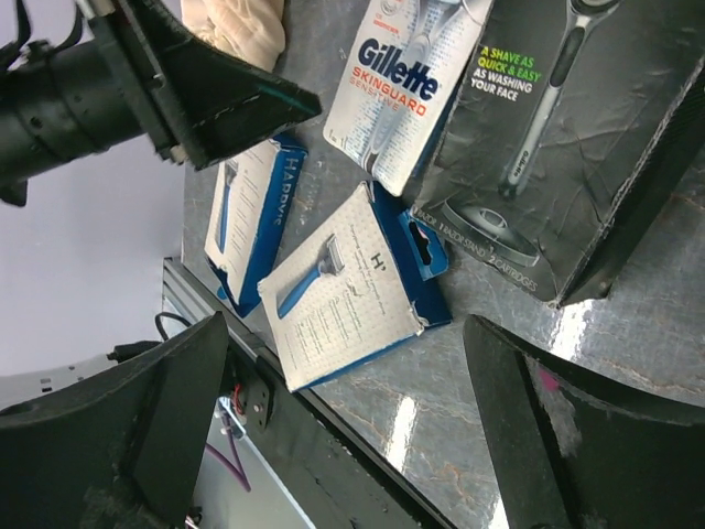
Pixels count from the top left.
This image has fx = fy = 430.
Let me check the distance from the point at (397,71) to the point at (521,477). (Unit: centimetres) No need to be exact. 26
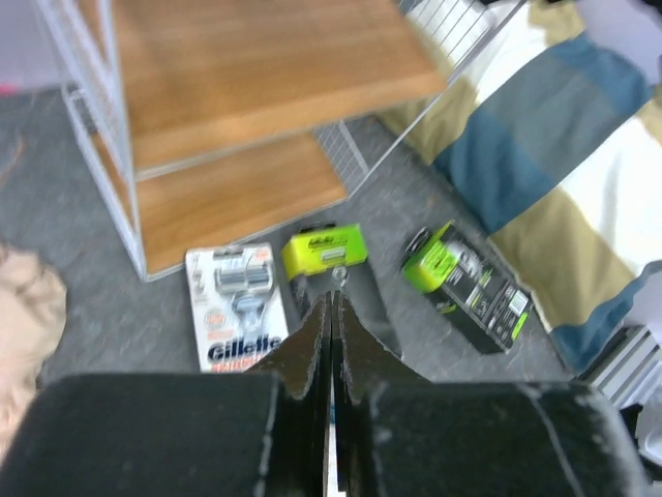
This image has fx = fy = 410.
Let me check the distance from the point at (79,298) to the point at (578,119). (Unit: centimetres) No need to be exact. 68
